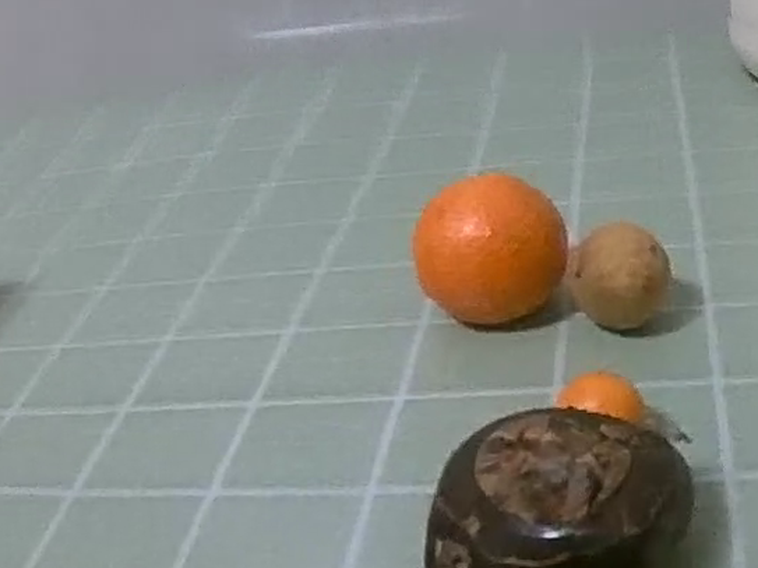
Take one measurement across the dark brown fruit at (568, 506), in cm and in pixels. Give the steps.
Actual span ≈ 4.6 cm
Endpoints: (431, 505), (690, 508)
Apparent span = √((690 − 431)² + (508 − 505)²) = 259 px
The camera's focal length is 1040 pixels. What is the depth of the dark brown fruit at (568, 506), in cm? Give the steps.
Depth = focal length × actual span ÷ apparent span = 1040 × 4.6 ÷ 259 = 18.5 cm
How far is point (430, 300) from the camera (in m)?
0.290
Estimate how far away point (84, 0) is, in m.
0.516
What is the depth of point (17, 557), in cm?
21.4
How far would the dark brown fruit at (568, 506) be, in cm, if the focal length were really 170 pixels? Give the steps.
Depth = focal length × actual span ÷ apparent span = 170 × 4.6 ÷ 259 = 3.0 cm
